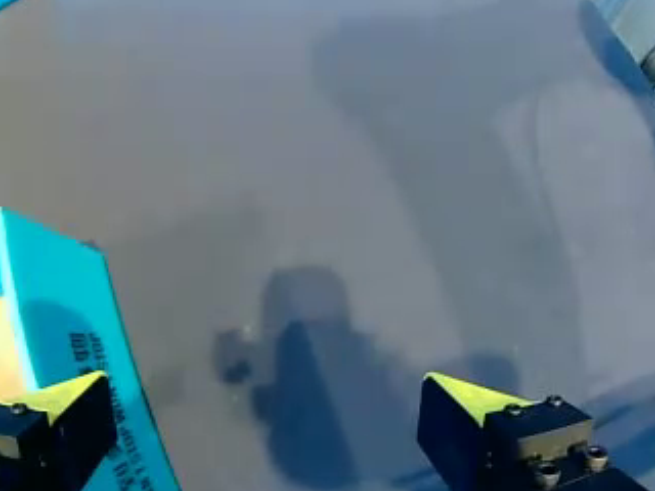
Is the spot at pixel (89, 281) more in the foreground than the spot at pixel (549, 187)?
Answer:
Yes.
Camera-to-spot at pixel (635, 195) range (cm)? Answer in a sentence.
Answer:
That's 37.3 centimetres.
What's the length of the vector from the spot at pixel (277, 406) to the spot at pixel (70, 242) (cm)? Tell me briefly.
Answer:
Somewhere around 20.7 centimetres.
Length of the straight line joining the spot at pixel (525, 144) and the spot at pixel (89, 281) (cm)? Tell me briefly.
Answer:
Somewhere around 40.4 centimetres.
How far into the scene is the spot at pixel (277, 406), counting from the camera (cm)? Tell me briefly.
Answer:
Somewhere near 32.5 centimetres.
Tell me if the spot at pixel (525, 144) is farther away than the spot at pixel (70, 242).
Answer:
Yes.
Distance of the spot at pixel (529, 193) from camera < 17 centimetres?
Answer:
No.
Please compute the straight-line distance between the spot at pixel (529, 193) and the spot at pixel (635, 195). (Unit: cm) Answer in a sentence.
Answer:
That's roughly 14.3 centimetres.
